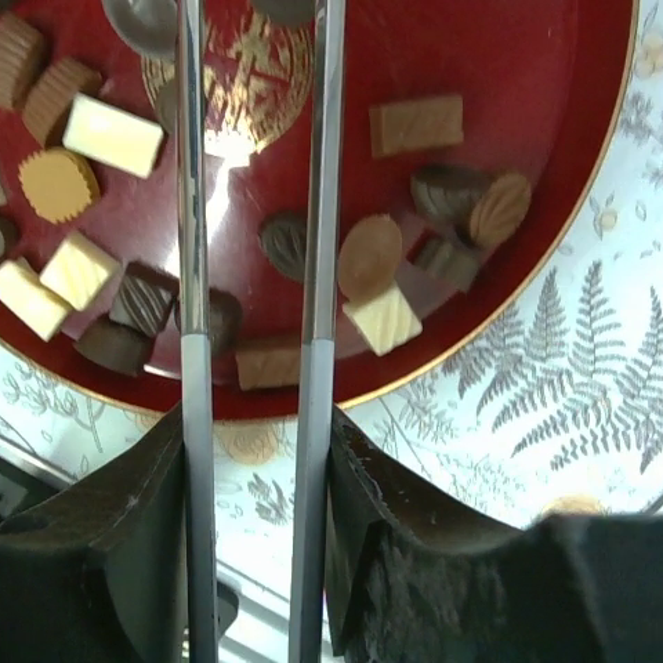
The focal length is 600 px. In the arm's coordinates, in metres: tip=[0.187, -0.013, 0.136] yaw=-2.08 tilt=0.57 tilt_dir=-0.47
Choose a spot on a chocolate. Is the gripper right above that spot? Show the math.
Chocolate: pixel (17, 47)
Going straight down, the gripper lands at: (269, 292)
Error right in the image ~ -0.094 m
Error up in the image ~ 0.101 m
Image right, in the arm's axes = (cos(yaw), sin(yaw)) = (cos(-2.08), sin(-2.08)) = (-0.487, -0.873)
Image up, in the arm's axes = (-sin(yaw), cos(yaw)) = (0.873, -0.487)
Move = error right * image right + error up * image up = -0.094 * (-0.487, -0.873) + 0.101 * (0.873, -0.487) = (0.134, 0.033) m
Target = tip + move = (0.187, -0.013) + (0.134, 0.033) = (0.321, 0.020) m
Length of the move = sqrt(0.134**2 + 0.033**2) = 0.138 m
Lined up (within 0.02 m)? 0.138 >= 0.02, so no
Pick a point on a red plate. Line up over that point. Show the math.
Red plate: pixel (529, 55)
Going straight down, the gripper lands at: (269, 292)
Error right in the image ~ 0.107 m
Error up in the image ~ 0.098 m
Image right, in the arm's axes = (cos(yaw), sin(yaw)) = (cos(-2.08), sin(-2.08)) = (-0.487, -0.873)
Image up, in the arm's axes = (-sin(yaw), cos(yaw)) = (0.873, -0.487)
Move = error right * image right + error up * image up = 0.107 * (-0.487, -0.873) + 0.098 * (0.873, -0.487) = (0.033, -0.141) m
Target = tip + move = (0.187, -0.013) + (0.033, -0.141) = (0.220, -0.154) m
Length of the move = sqrt(0.033**2 + (-0.141)**2) = 0.145 m
Already lined up (within 0.02 m)? 0.145 >= 0.02, so no
